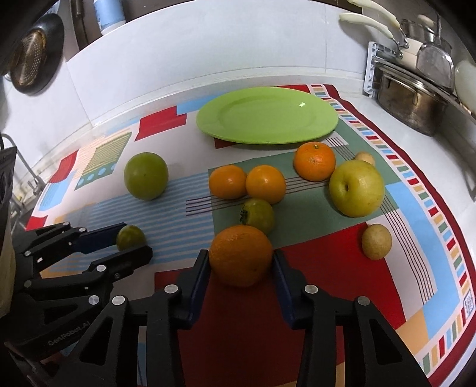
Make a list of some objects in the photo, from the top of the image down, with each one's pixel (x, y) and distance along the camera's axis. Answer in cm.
- green plate: [262, 115], 26.7 cm
- green tomato: [146, 174], 15.6 cm
- yellow-green apple: [356, 188], 11.7 cm
- green tomato: [258, 213], 13.0 cm

